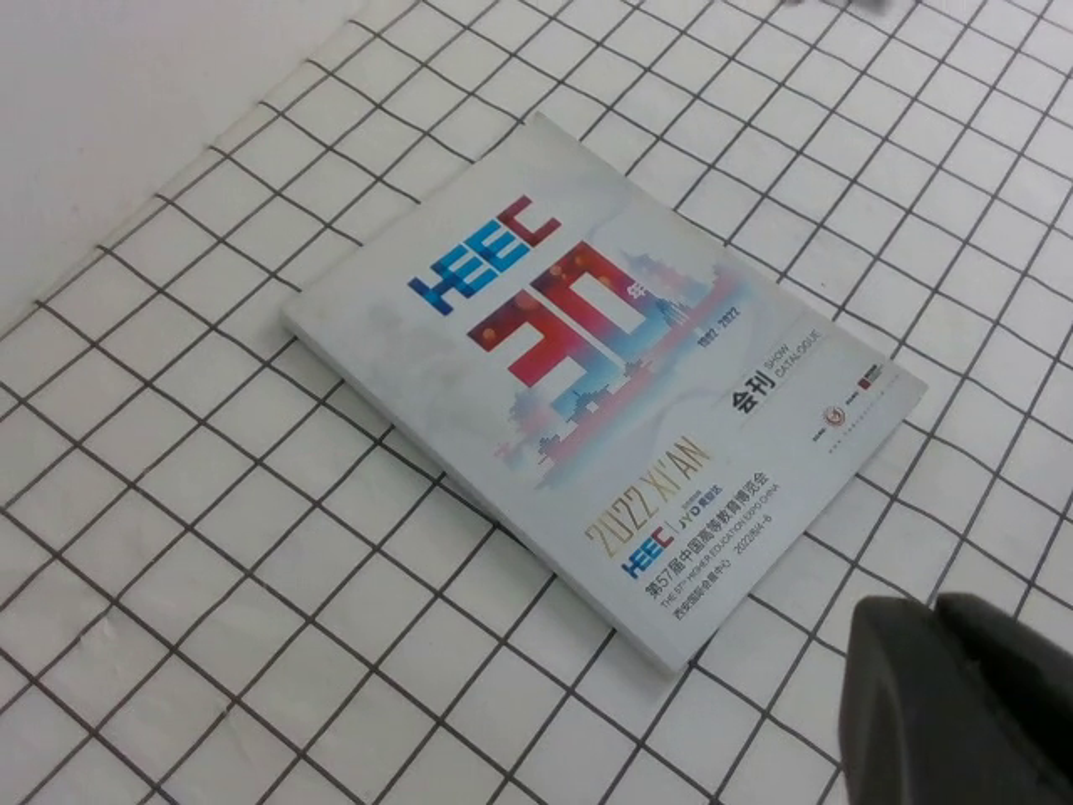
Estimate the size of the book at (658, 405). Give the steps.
Actual span ~ 29.9 cm
Endpoints: (430, 200), (800, 533)
Apparent span = sqrt((800 - 430)**2 + (533 - 200)**2) = 498 px
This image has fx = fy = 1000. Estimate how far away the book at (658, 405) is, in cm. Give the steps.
Depth = focal length * actual span / apparent span = 1000 * 29.9 / 498 = 60.0 cm
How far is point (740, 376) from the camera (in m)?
0.572
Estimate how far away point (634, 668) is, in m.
0.490
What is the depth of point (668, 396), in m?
0.562
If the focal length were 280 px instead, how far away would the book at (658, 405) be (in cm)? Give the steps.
Depth = focal length * actual span / apparent span = 280 * 29.9 / 498 = 16.8 cm
